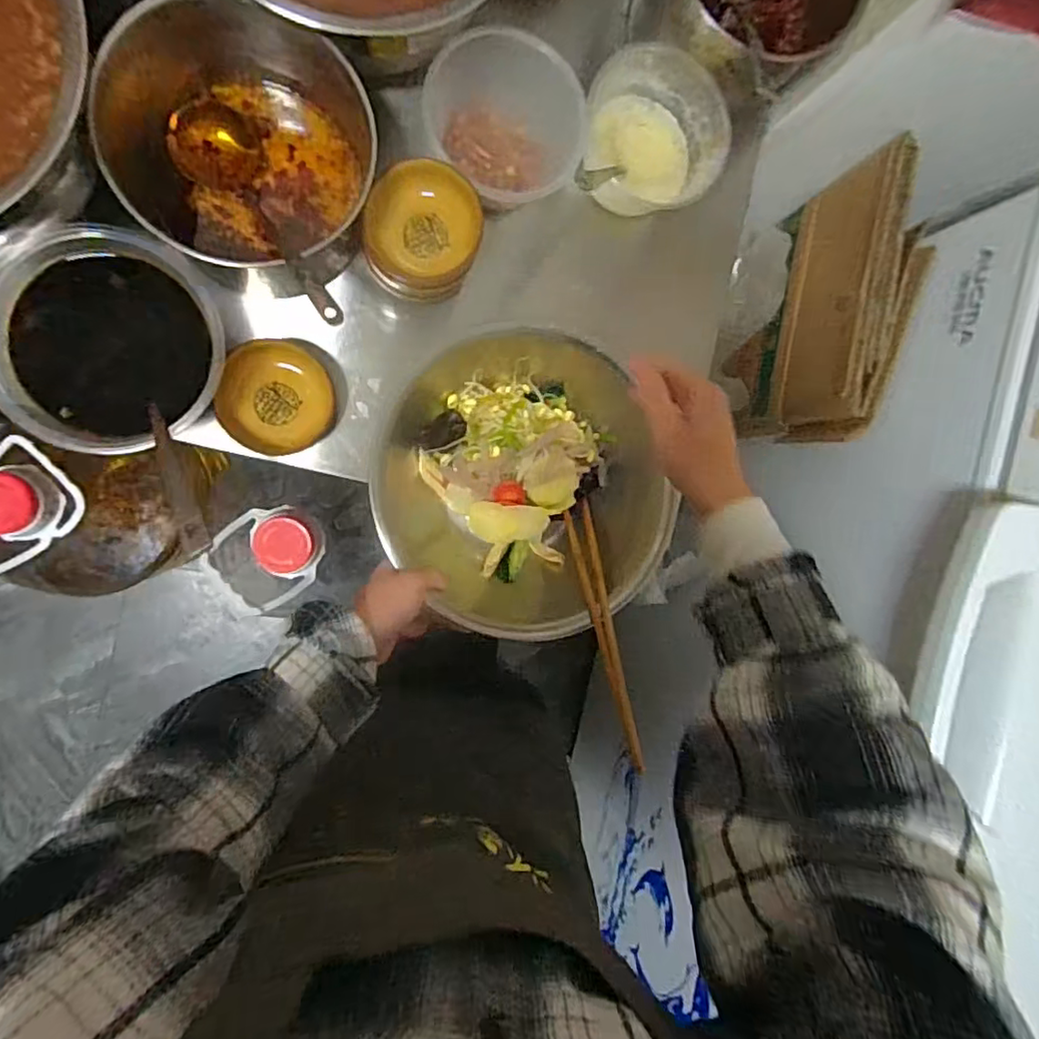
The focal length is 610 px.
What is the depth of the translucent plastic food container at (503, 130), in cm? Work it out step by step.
Opposite edges: (501, 26), (501, 212)
Real size ≈ 17.4 cm
Size in the image = 212 - 26 = 186 px
Depth = focal length × real size / size in the image = 610 × 17.4 / 186 = 57.1 cm
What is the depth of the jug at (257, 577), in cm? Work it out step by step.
Opposite edges: (307, 514), (234, 593)
Real size ≈ 13.4 cm
Size in the image = √((307 - 234)² + (593 - 514)²) = 108 px
Depth = focal length × real size / size in the image = 610 × 13.4 / 108 = 75.7 cm
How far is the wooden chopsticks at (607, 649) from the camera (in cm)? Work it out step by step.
Opposite edges: (576, 504), (636, 772)
Real size ≈ 25.1 cm
Size in the image = √((636 - 576)² + (772 - 504)²) = 275 px
Depth = focal length × real size / size in the image = 610 × 25.1 / 275 = 55.7 cm
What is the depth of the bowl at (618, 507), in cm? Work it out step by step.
Opposite edges: (523, 327), (523, 642)
Real size ≈ 30.9 cm
Size in the image = 642 - 327 = 315 px
Depth = focal length × real size / size in the image = 610 × 30.9 / 315 = 59.8 cm
